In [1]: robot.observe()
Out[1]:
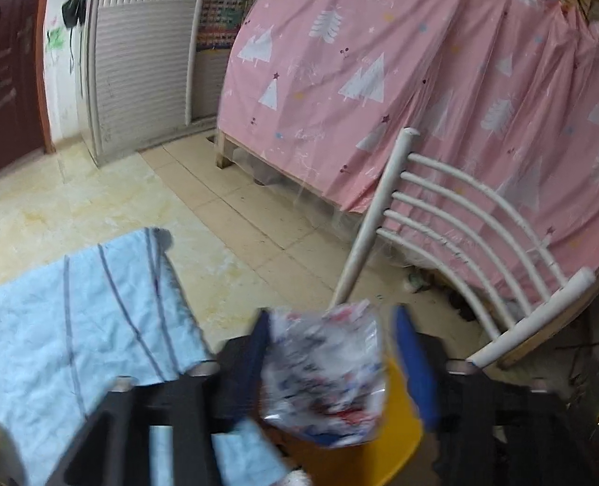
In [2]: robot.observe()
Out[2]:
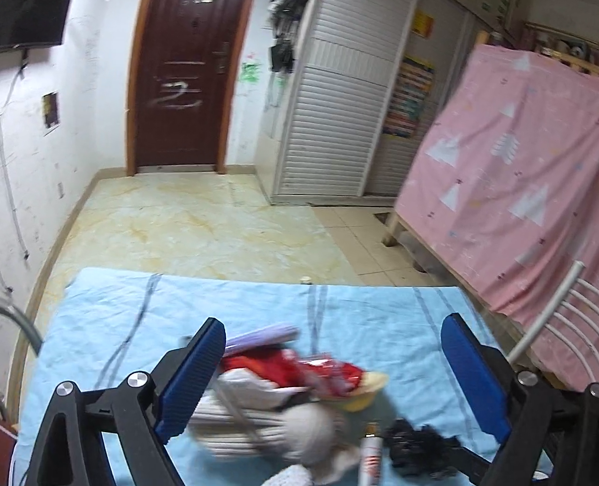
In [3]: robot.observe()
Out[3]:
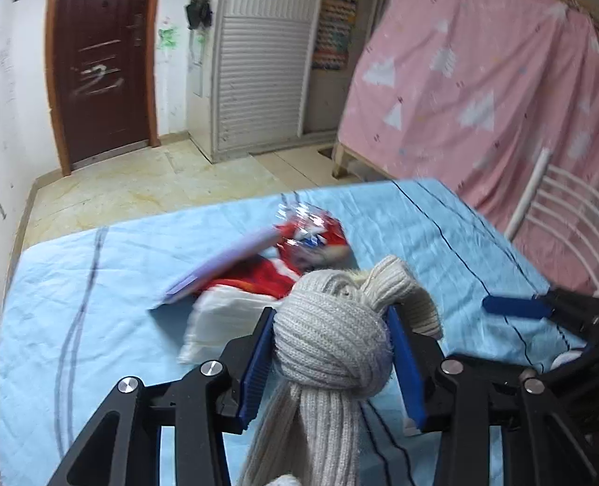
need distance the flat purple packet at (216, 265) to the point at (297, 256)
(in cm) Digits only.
6.6
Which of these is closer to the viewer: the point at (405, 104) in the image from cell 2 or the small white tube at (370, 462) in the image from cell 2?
small white tube at (370, 462) in the image from cell 2
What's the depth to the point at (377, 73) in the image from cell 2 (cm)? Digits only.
174.0
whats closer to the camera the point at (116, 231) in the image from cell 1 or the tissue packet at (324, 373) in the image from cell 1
tissue packet at (324, 373) in the image from cell 1
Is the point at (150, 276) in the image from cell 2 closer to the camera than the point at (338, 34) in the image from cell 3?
yes
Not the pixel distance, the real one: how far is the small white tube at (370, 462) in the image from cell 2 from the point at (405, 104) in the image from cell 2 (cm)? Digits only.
235.4
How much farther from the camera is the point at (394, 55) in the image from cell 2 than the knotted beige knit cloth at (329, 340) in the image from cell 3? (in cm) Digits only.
158.4
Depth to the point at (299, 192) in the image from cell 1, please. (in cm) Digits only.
139.3
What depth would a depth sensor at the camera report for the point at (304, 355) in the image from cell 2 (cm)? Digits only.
29.0
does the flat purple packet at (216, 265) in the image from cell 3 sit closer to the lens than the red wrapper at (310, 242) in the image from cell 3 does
yes
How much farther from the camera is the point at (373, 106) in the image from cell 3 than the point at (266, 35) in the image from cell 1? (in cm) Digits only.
34.1
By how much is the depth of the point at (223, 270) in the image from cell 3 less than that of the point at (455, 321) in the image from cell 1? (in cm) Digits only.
97.7
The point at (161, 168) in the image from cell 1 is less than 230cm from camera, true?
yes
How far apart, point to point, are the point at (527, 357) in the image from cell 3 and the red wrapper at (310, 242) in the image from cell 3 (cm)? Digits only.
22.3
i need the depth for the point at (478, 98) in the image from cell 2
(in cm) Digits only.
125.3
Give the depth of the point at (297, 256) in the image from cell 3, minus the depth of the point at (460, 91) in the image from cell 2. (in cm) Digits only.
-112.5
